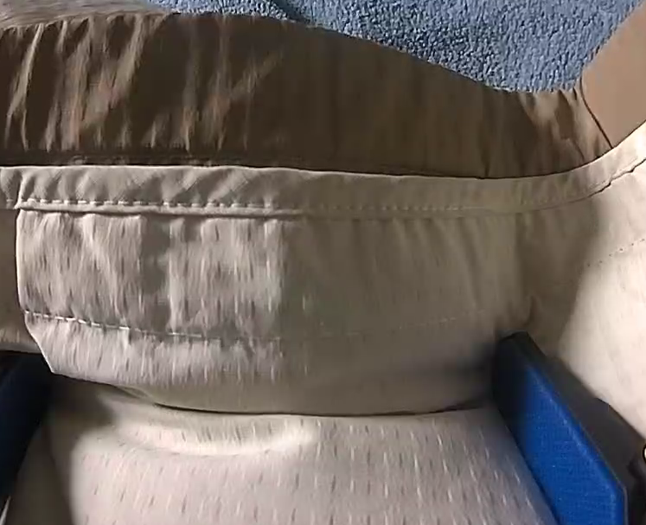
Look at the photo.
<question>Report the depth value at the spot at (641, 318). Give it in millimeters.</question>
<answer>Maybe 94 mm.</answer>
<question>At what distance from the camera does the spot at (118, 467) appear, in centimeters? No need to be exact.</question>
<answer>The camera is 9 cm from the spot at (118, 467).</answer>
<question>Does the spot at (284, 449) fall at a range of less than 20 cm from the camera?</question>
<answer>yep</answer>
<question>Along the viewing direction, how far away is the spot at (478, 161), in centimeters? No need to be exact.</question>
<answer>Close to 10 cm.</answer>
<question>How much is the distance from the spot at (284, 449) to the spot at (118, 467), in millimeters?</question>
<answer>Around 31 mm.</answer>
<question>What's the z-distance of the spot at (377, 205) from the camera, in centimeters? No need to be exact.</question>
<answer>The camera is 9 cm from the spot at (377, 205).</answer>
